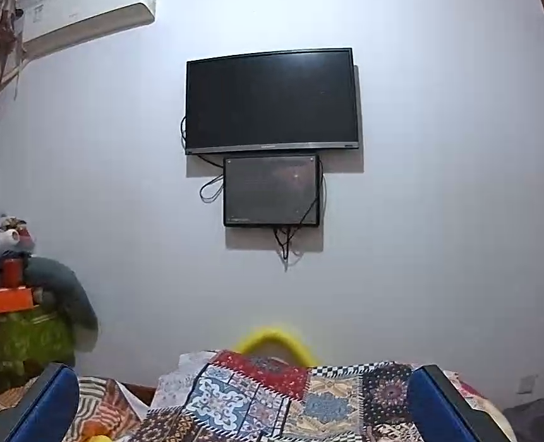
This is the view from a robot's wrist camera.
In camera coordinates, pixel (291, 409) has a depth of 0.82 m.
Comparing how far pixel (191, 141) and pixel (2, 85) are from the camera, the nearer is pixel (191, 141).
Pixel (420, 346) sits 1.53 m from the camera.
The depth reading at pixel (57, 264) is 1.62 m.
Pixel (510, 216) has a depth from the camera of 1.47 m.
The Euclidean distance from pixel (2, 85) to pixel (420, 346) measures 2.72 m.
